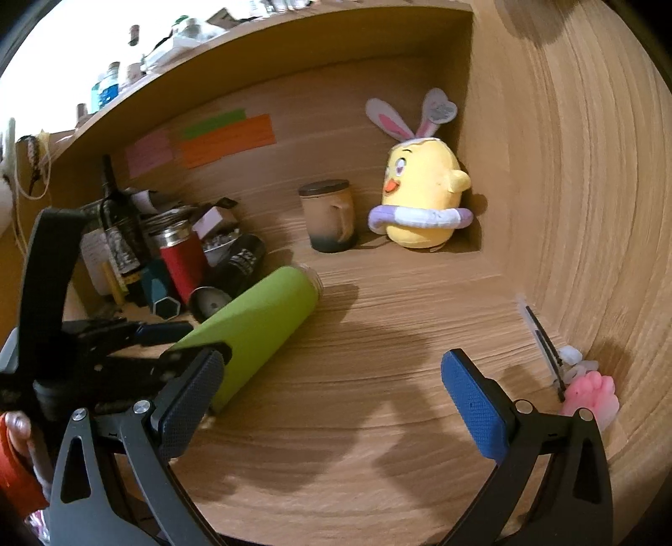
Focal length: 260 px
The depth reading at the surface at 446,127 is 370mm.
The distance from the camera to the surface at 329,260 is 428mm.
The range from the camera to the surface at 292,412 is 182mm.
